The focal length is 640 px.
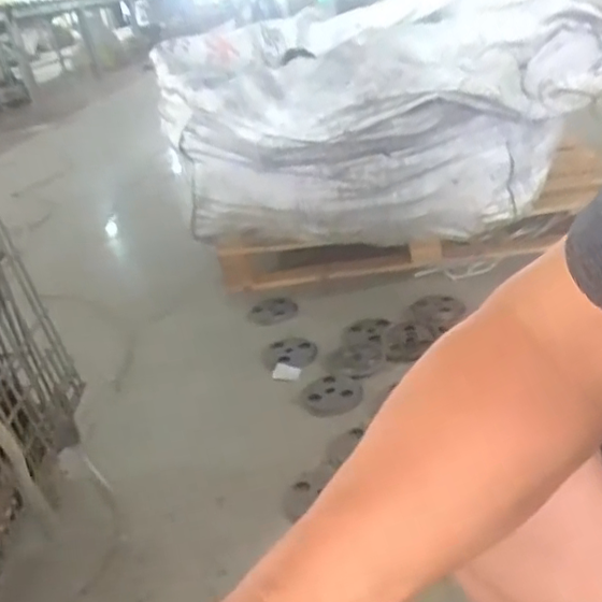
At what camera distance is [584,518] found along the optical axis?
374 mm

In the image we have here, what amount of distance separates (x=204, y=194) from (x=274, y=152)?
0.286 meters

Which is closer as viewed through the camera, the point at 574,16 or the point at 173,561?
the point at 173,561

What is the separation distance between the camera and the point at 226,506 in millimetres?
1055

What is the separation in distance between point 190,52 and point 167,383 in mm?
1016

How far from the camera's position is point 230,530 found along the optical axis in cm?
101.0

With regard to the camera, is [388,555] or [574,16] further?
[574,16]

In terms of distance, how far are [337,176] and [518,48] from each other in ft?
1.436

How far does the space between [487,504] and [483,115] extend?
1157 mm

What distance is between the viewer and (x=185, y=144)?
157.1 cm

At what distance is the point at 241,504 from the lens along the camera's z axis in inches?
41.51

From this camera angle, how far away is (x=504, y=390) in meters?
0.320

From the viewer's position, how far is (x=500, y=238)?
1.650 metres

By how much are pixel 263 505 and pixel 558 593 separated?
2.304 ft

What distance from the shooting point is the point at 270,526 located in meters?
0.998

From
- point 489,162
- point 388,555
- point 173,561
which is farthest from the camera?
point 489,162

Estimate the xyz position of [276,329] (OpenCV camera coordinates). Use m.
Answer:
(-0.058, 0.068, 1.529)

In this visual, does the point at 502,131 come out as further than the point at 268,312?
No

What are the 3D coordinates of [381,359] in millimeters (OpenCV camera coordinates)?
(164, 120, 1308)

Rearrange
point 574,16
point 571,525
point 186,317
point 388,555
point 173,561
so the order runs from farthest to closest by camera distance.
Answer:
point 186,317, point 574,16, point 173,561, point 571,525, point 388,555

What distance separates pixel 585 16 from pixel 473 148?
320 mm

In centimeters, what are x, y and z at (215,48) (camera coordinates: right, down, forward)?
(-24.8, -73.2, 185.1)

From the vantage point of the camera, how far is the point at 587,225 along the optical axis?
318 millimetres
